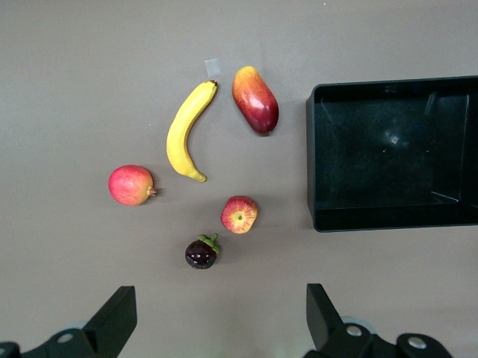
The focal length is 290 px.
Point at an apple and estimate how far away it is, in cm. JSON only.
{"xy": [239, 215], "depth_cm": 52.8}
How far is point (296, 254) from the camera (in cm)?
60.6
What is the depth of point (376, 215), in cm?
53.2
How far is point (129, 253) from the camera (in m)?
0.615
